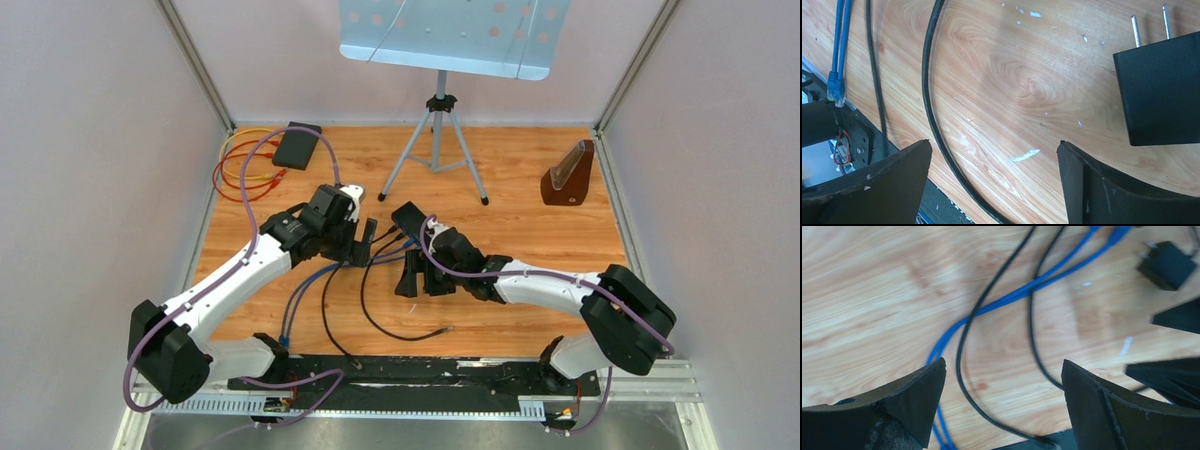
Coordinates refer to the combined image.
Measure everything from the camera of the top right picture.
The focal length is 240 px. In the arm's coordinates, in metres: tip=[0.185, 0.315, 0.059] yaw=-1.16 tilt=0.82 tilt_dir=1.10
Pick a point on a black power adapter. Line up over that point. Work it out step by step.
Black power adapter: at (1165, 89)
Going straight down, the gripper lands at: (1027, 127)
Offset right in the image ≈ 0.085 m
Offset up in the image ≈ 0.039 m
Image right, in the arm's axes = (cos(yaw), sin(yaw)) = (cos(-1.16), sin(-1.16)) = (0.399, -0.917)
Image up, in the arm's axes = (-sin(yaw), cos(yaw)) = (0.917, 0.399)
Move = offset right · image right + offset up · image up = 0.085 · (0.399, -0.917) + 0.039 · (0.917, 0.399) = (0.070, -0.062) m
Target = tip + move = (0.185, 0.315) + (0.070, -0.062) = (0.255, 0.253) m
Length of the move = √(0.070² + (-0.062)²) = 0.094 m
Lined up before moving (within 0.02 m)? 0.094 ≥ 0.02, so no
